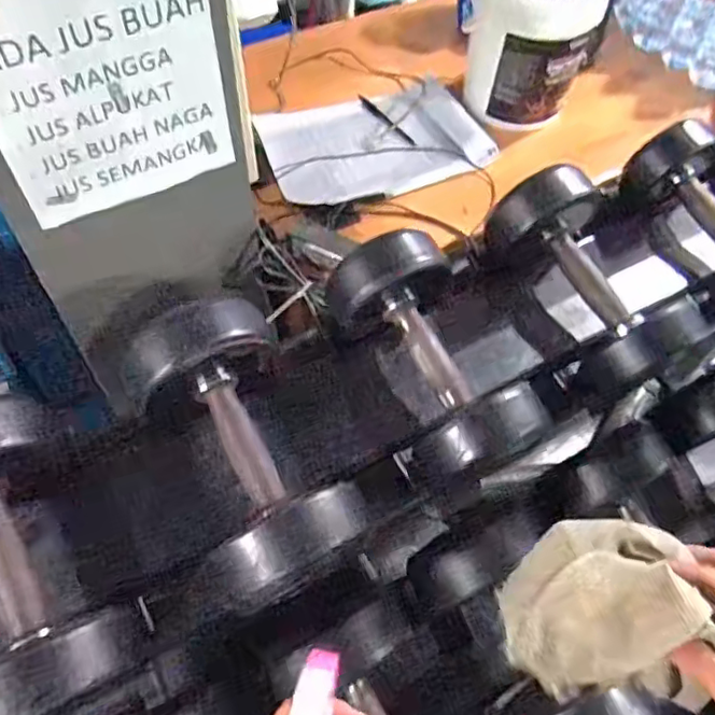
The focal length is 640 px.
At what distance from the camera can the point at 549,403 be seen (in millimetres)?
717

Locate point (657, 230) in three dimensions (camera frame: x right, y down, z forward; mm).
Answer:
(387, -163, 827)

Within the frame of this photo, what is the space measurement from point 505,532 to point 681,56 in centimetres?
98.7

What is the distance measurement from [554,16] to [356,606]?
84.7 cm

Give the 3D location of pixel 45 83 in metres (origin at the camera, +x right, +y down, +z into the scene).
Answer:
(-0.263, -0.231, 0.541)

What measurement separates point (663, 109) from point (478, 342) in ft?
2.613

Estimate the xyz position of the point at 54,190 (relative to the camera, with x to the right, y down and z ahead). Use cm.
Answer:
(-29.3, -16.2, 61.9)

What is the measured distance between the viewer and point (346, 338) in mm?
660

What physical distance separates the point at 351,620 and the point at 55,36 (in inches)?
25.63

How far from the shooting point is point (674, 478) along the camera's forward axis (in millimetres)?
975

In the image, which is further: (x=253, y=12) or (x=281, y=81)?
(x=281, y=81)

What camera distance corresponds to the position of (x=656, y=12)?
118.6cm

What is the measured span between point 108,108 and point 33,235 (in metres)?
0.153

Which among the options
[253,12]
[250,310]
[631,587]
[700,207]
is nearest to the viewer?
[631,587]

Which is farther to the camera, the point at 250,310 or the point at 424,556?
the point at 424,556

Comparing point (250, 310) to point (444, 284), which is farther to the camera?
point (444, 284)

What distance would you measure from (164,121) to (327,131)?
459 millimetres

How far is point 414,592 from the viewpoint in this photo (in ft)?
2.455

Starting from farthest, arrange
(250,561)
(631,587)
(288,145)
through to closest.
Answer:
(288,145), (250,561), (631,587)

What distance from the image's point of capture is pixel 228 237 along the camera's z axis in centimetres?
81.0

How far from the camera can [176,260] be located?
77.9 cm

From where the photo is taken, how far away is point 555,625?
0.363 m

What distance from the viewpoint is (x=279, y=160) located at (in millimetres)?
997
